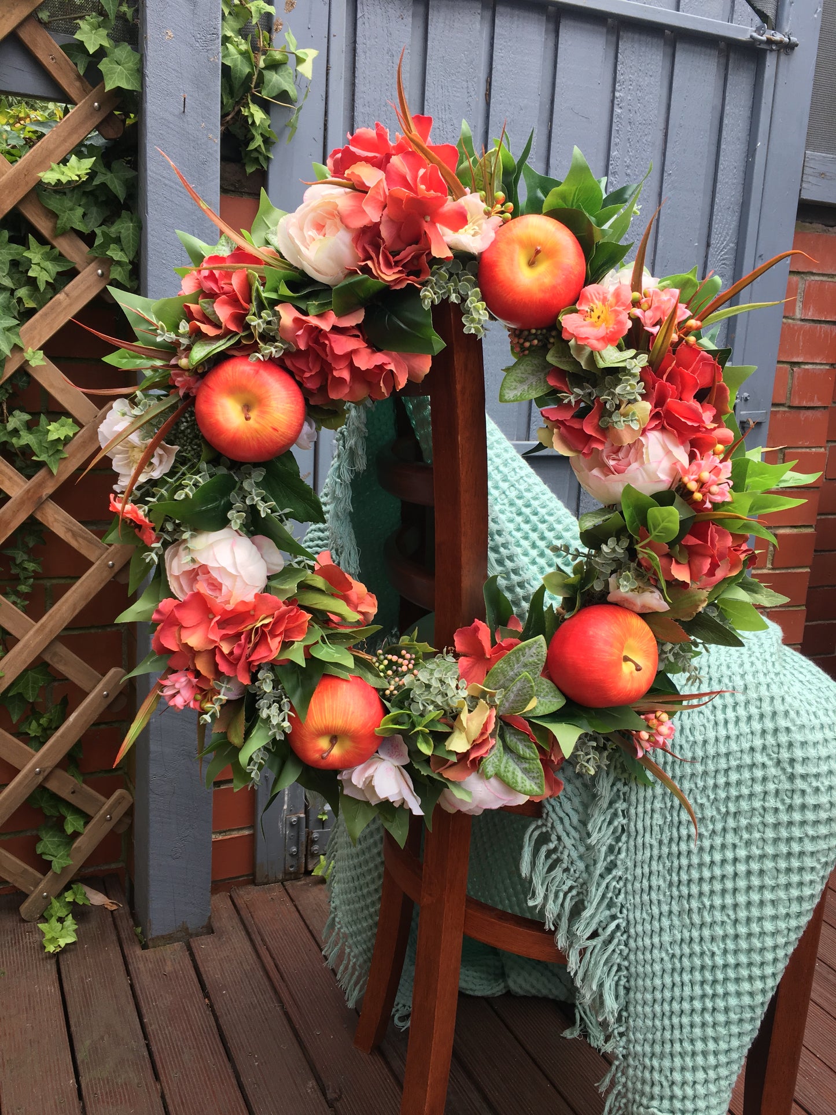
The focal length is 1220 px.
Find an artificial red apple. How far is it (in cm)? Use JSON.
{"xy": [531, 271], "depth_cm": 74.5}
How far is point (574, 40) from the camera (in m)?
1.36
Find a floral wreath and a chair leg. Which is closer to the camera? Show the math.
Floral wreath: at (367, 346), depth ≈ 75.2 cm
Chair leg: at (388, 953), depth ≈ 110.1 cm
Comparison: 75.2 < 110.1
Closer to the camera: floral wreath
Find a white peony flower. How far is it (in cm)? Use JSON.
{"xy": [222, 565], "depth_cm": 75.3}
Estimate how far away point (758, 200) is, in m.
1.50
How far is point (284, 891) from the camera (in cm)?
143.6
